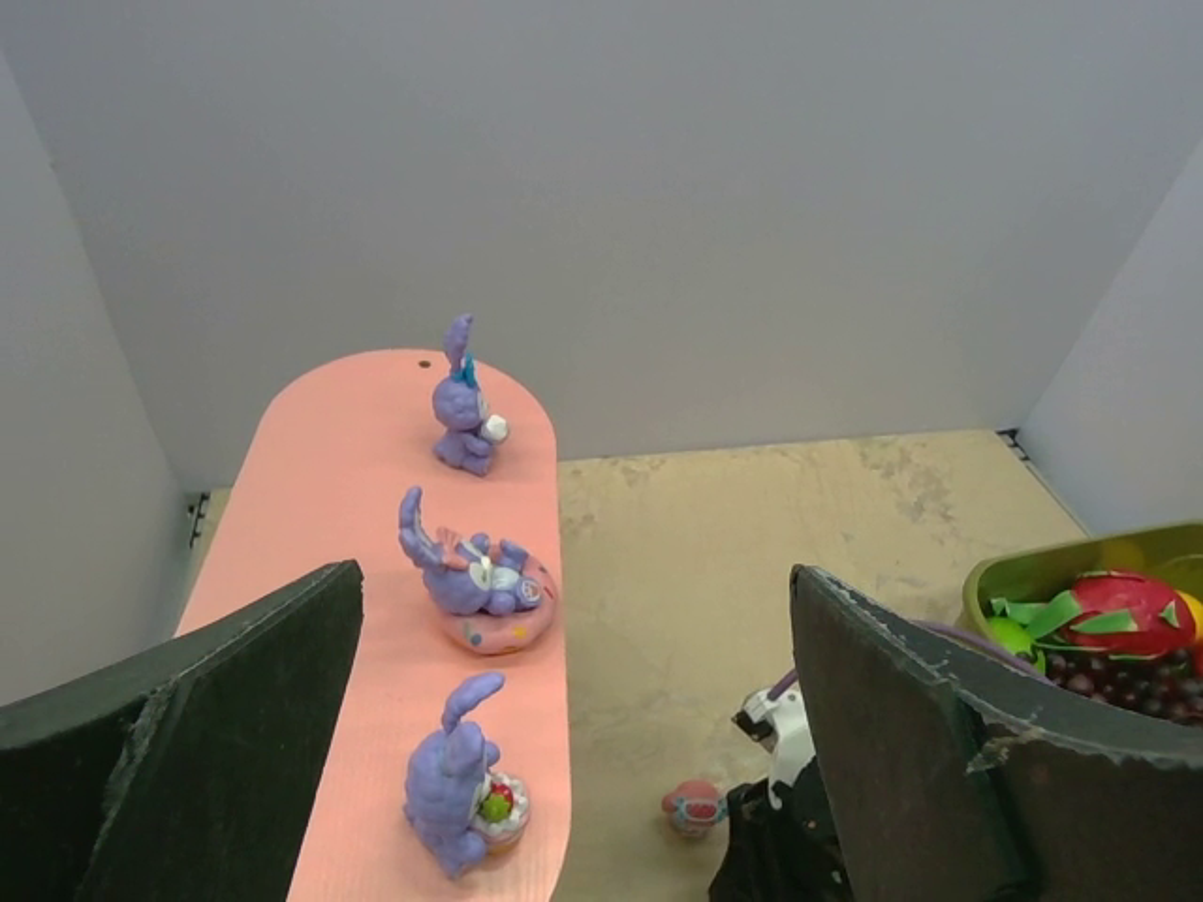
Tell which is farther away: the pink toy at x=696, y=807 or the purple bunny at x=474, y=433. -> I'd go with the pink toy.
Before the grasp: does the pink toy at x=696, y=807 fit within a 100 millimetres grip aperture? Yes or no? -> Yes.
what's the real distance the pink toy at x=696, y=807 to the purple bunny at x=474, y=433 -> Estimated: 39.3 centimetres.
